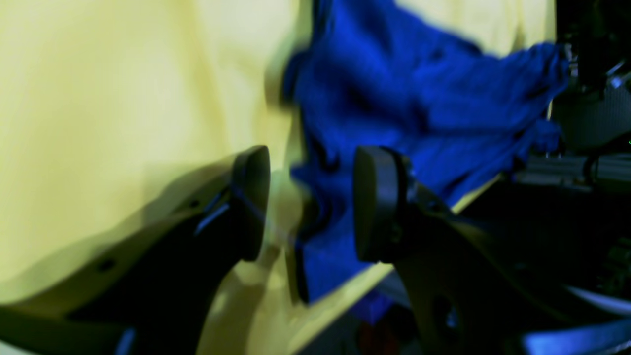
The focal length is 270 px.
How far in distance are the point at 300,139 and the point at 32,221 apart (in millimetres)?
104

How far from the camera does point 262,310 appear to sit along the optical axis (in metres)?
0.142

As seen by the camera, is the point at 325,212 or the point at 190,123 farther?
the point at 325,212

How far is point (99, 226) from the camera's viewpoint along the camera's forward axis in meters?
0.092

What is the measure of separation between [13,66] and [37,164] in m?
0.028

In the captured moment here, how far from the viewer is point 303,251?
14.8 cm

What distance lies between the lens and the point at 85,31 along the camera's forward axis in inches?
3.24

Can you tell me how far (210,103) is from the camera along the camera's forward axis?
0.360 feet

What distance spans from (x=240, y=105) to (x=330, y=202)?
0.068 m

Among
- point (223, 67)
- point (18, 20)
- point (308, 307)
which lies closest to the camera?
point (18, 20)

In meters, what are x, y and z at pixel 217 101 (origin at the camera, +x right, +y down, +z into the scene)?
(-0.043, -0.033, 0.111)

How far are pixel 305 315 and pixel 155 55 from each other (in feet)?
0.500

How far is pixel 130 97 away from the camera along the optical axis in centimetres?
9.2

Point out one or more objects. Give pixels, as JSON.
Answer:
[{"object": "T-shirt", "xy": [418, 103]}]

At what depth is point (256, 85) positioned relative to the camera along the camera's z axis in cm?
12.1

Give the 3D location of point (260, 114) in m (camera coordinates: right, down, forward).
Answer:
(-0.028, -0.031, 0.125)

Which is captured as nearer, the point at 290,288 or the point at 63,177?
the point at 63,177

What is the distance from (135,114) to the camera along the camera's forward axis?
9.4 centimetres
